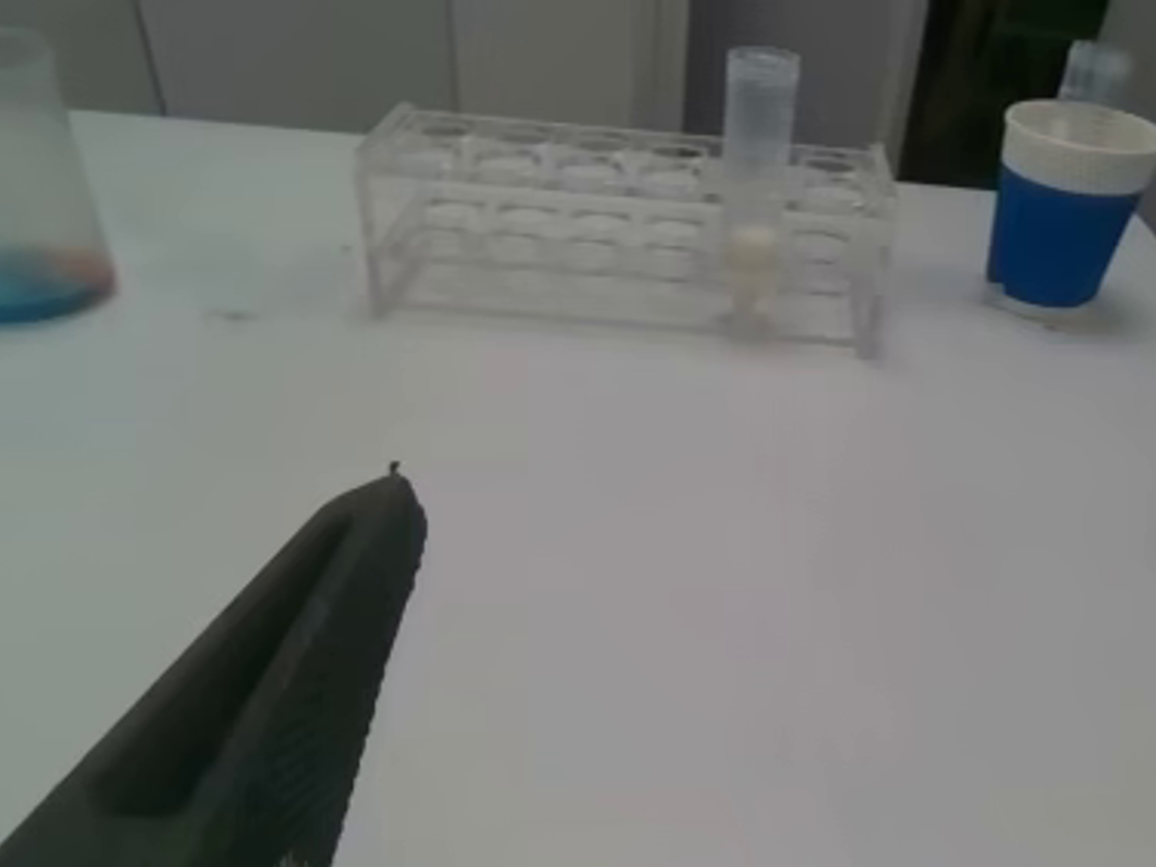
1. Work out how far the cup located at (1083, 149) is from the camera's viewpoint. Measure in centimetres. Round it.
45 centimetres.
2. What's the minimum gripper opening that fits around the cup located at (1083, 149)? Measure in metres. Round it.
0.06 metres.
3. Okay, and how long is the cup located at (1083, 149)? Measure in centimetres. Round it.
10 centimetres.
